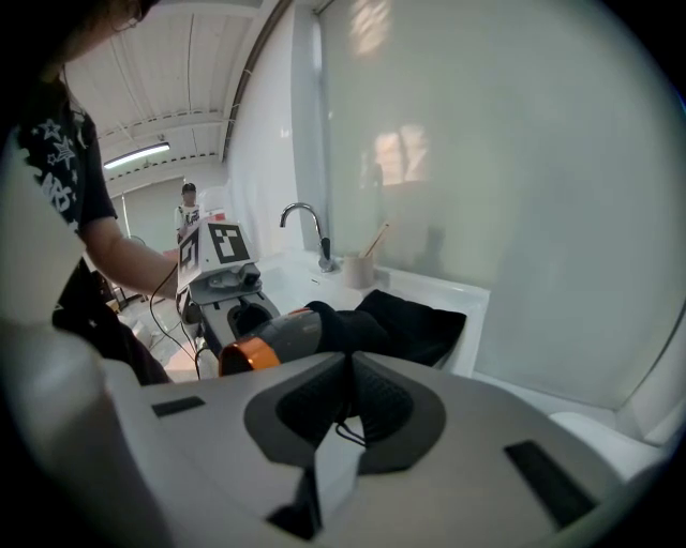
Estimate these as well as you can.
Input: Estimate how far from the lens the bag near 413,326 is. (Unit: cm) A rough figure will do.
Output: 29cm.
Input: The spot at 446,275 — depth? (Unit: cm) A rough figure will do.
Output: 48cm.
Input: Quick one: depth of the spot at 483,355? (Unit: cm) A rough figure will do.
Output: 43cm.
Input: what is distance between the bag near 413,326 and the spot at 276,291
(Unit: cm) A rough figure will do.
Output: 66cm.
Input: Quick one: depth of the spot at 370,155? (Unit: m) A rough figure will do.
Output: 0.53m.
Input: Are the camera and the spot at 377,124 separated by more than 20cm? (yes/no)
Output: Yes.
